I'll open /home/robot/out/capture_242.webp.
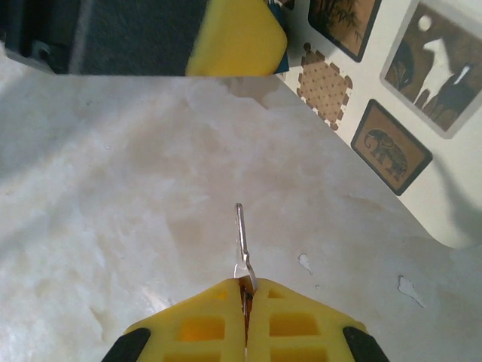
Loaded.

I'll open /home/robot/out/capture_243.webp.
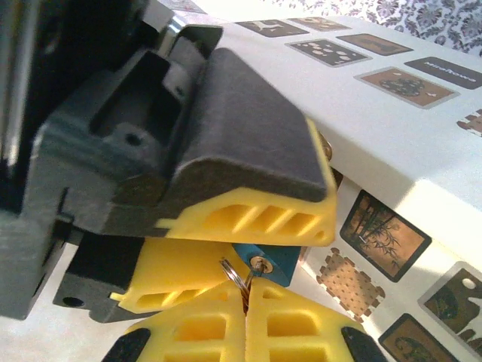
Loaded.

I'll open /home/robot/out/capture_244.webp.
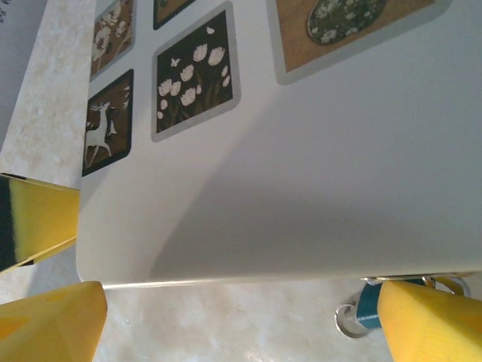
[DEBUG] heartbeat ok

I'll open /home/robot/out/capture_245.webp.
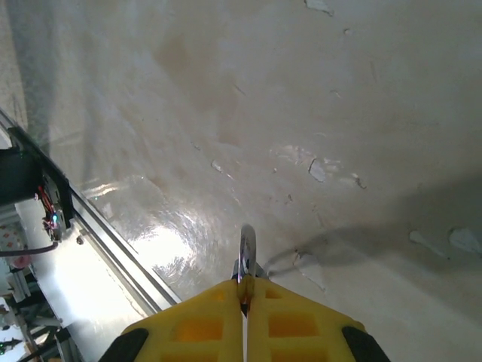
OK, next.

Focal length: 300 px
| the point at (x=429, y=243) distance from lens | 9 cm |
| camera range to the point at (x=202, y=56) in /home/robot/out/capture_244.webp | 10 cm |
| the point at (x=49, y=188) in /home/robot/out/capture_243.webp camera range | 5 cm |
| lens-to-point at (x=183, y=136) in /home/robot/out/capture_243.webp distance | 6 cm |
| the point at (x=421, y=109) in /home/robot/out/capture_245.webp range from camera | 8 cm |
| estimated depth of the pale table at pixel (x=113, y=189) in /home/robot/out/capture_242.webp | 23 cm |
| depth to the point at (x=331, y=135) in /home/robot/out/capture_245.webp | 10 cm |
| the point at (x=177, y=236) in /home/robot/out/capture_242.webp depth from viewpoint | 20 cm |
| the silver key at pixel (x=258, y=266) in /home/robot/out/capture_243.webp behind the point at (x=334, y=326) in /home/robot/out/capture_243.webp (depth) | 4 cm |
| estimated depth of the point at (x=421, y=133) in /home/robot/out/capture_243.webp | 11 cm |
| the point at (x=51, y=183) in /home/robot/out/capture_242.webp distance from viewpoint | 25 cm |
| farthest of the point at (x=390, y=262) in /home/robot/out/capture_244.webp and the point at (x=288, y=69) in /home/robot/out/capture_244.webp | the point at (x=288, y=69) in /home/robot/out/capture_244.webp |
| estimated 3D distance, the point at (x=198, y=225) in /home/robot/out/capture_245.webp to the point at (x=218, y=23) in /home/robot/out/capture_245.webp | 10 cm |
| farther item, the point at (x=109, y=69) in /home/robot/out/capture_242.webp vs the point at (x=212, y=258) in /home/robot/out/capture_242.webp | the point at (x=212, y=258) in /home/robot/out/capture_242.webp |
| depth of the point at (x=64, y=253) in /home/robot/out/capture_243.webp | 15 cm |
